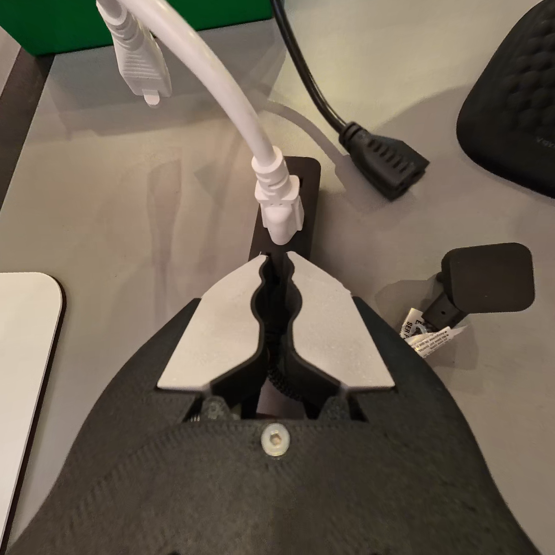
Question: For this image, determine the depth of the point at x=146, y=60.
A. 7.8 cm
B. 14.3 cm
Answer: B

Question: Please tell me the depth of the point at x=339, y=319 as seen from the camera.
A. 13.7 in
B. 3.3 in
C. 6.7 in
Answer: B

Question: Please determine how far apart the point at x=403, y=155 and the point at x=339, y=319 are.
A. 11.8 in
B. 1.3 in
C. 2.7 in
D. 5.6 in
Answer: D

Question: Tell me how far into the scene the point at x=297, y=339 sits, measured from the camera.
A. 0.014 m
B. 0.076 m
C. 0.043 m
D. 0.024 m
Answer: B

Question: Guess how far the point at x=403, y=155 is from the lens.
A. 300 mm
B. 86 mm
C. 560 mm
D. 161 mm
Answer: D

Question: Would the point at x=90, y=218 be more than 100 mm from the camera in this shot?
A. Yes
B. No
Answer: A

